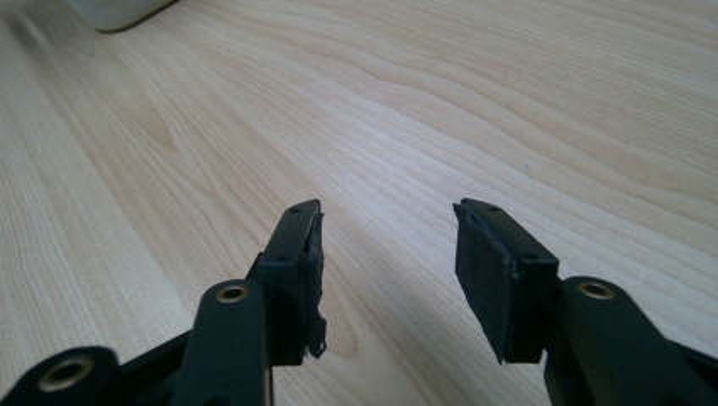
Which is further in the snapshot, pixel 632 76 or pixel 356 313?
pixel 632 76

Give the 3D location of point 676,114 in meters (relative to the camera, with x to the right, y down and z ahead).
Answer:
(0.142, -0.040, 0.162)

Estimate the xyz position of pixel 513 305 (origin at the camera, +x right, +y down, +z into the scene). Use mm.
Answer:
(31, 20, 72)

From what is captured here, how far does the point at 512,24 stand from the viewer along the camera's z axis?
0.701 feet

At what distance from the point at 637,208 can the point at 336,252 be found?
0.120 meters

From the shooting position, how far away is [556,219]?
145 mm

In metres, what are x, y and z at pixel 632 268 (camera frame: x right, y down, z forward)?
(0.098, 0.023, 0.130)

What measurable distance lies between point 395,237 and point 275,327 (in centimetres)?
8.7

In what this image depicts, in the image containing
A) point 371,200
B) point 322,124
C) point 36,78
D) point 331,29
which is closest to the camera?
point 371,200

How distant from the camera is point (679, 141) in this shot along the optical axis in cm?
15.5

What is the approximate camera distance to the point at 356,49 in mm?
223

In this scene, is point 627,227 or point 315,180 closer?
point 627,227

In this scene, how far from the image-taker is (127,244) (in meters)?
0.171

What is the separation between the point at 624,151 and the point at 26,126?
34.3 centimetres

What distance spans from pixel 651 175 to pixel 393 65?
135 millimetres

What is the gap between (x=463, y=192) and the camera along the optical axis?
0.158 metres

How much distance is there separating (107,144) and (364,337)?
19.0 centimetres

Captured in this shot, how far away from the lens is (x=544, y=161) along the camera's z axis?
160 mm

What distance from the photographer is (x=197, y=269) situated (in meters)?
0.158

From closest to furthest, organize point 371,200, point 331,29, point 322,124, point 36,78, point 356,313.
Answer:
point 356,313
point 371,200
point 322,124
point 331,29
point 36,78

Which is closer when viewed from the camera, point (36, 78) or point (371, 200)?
point (371, 200)

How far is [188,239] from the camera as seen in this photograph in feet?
0.548

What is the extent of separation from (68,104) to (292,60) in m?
0.156
